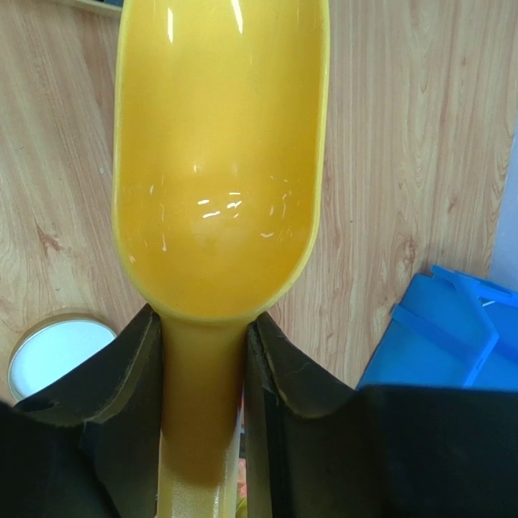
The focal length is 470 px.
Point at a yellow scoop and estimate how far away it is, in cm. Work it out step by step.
Pixel: (221, 58)
Opposite edges: (119, 255), (306, 260)
Apparent size = sqrt((306 - 119)^2 + (260 - 255)^2) = 187 px
Real size: about 5.0 cm
Distance = focal length * real size / apparent size = 470 * 5.0 / 187 = 12.6 cm
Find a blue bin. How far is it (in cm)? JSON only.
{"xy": [470, 337], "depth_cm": 44.5}
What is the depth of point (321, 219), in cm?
42.3
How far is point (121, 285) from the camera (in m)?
0.35
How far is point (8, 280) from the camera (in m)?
0.31
